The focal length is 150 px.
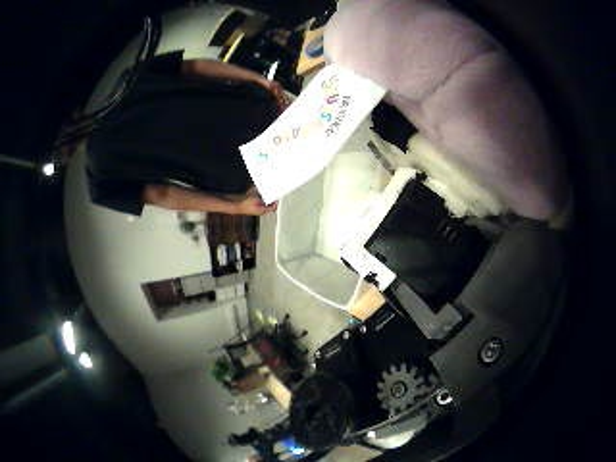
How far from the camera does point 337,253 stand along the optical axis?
16.47 inches

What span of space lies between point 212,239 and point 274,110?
2067 mm

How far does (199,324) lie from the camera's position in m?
2.35

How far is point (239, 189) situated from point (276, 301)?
2.29 meters

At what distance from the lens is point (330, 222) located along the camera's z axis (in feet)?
1.41

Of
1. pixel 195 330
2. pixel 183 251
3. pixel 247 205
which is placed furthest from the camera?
pixel 195 330

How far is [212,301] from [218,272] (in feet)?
3.76

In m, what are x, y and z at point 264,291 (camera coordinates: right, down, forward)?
(-0.793, 1.207, 2.537)

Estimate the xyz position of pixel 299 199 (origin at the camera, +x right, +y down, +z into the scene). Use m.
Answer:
(-0.019, -0.075, 0.377)

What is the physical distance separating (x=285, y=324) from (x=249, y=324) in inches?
83.01

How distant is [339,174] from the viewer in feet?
1.27

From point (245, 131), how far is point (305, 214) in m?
0.28

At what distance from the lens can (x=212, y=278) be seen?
227.8cm

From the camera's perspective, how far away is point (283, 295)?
2.08m

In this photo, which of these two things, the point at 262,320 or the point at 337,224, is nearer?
the point at 337,224

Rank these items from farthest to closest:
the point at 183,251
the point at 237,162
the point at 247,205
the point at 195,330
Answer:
the point at 195,330 > the point at 183,251 > the point at 247,205 > the point at 237,162

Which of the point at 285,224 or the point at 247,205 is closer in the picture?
the point at 285,224

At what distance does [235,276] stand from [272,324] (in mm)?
1204

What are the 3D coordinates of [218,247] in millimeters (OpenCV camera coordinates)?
(-1397, 311, 2063)

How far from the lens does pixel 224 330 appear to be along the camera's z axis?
9.297 feet

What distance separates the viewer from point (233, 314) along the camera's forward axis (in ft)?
9.74

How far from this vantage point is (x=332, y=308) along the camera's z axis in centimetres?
143.7
